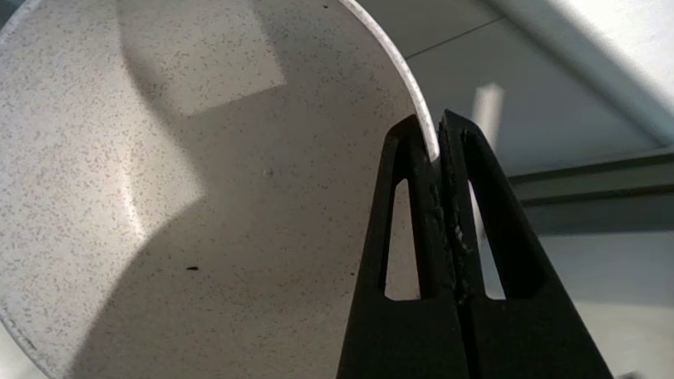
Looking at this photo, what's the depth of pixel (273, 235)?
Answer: 18.6 cm
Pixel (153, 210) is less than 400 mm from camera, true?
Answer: yes
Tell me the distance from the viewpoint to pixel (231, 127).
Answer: 18.3 cm
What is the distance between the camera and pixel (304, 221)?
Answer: 18.2 cm
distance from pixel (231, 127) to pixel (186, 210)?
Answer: 3.2 cm
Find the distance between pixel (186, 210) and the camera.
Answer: 18.9 cm
